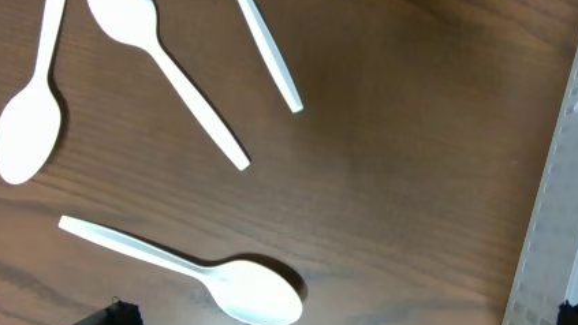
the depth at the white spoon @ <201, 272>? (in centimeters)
29.5 centimeters
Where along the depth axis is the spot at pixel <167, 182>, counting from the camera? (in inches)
11.9 inches
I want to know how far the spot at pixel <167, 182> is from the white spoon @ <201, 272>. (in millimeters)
63 millimeters
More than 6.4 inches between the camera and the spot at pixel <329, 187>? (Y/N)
Y
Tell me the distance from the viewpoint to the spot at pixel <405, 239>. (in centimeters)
29.0 centimeters
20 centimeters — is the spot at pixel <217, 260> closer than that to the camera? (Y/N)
N
